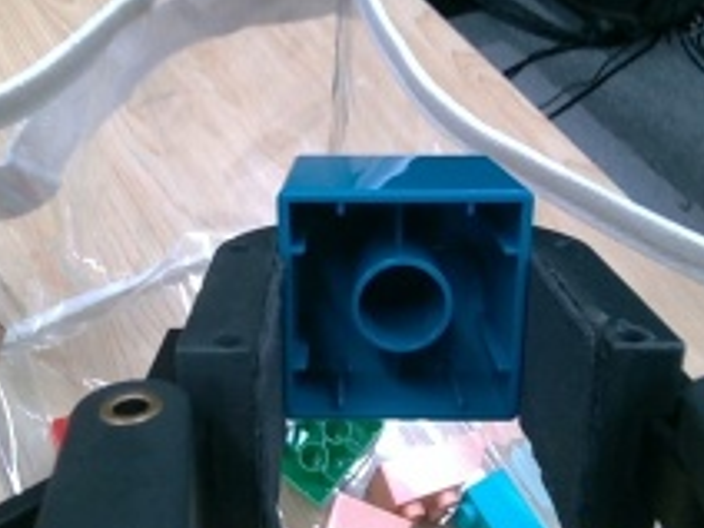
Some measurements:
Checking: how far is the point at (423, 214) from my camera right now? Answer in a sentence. The depth is 10cm.
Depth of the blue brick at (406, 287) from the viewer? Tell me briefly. Roughly 10cm from the viewpoint.
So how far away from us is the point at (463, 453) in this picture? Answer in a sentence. The camera is 31cm from the point at (463, 453).
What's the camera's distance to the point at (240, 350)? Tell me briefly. Roughly 7cm.
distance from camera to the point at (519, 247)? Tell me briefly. Maybe 9cm.
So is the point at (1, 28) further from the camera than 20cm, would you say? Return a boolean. True
